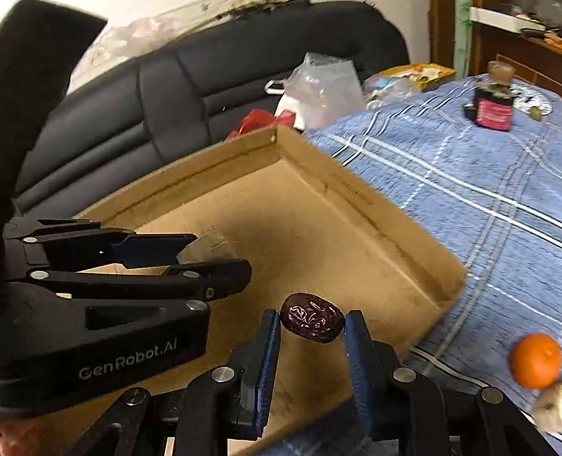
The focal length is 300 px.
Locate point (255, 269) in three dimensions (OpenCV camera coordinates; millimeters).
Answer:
(-17, 27, 195)

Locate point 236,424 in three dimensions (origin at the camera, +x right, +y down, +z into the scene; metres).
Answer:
(-0.012, 0.048, 0.060)

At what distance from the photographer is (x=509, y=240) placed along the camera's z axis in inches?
7.04

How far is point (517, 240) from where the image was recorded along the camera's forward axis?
6.94 inches

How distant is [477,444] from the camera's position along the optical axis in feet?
0.145

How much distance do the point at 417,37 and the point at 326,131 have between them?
1.404 m

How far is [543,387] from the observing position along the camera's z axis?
9.2cm

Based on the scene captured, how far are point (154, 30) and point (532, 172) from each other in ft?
3.461

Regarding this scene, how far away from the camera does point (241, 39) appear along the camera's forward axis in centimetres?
85.5

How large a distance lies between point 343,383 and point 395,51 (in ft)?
4.188

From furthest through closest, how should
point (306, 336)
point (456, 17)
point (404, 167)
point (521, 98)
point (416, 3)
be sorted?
point (416, 3), point (456, 17), point (521, 98), point (404, 167), point (306, 336)

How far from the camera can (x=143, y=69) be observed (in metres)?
0.803

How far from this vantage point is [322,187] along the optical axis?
0.233 metres

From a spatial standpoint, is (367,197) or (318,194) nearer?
(367,197)

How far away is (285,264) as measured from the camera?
0.637ft

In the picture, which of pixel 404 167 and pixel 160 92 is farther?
pixel 160 92

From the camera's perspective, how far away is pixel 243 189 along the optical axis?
0.256 m

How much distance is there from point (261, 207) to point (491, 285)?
182mm

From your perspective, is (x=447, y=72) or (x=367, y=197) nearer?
(x=367, y=197)

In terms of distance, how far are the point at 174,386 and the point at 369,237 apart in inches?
6.26

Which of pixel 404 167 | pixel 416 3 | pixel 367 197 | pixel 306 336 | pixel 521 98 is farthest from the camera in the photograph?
pixel 416 3

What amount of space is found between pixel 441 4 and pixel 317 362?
147.1 centimetres

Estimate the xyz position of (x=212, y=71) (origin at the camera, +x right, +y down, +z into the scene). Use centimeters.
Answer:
(-23.4, -51.5, 85.8)
